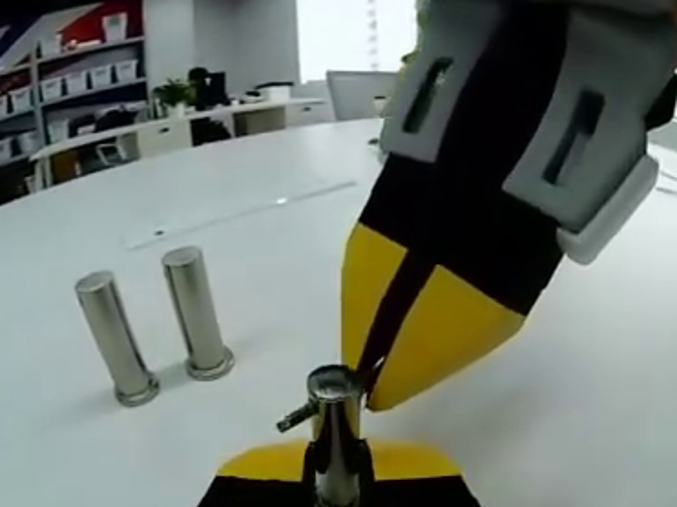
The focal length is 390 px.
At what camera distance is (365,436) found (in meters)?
0.148

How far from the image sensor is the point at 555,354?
184 mm

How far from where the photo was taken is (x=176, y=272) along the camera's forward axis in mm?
158

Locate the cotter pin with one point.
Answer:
[296, 418]

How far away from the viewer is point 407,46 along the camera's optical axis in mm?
2929

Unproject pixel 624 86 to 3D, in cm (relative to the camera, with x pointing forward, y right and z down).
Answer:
(6.4, 6.5, -3.9)

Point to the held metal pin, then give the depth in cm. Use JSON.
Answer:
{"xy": [336, 438], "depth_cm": 9.6}

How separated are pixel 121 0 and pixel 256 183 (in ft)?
17.715

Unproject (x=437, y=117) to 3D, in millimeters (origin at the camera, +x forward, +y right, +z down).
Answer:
(99, 27, -37)

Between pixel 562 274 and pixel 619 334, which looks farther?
pixel 562 274

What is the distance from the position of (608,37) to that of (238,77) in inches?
232.34

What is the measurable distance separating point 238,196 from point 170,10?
17.640ft

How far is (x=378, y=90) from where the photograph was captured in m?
1.665

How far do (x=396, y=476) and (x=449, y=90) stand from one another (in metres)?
0.101

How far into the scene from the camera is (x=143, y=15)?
394.6 centimetres

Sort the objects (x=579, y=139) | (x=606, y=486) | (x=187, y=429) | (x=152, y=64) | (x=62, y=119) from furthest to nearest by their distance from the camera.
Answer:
(x=152, y=64), (x=62, y=119), (x=187, y=429), (x=606, y=486), (x=579, y=139)

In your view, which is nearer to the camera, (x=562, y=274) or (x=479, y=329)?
(x=479, y=329)

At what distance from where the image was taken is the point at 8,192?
133.21 inches

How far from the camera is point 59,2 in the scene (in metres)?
3.235
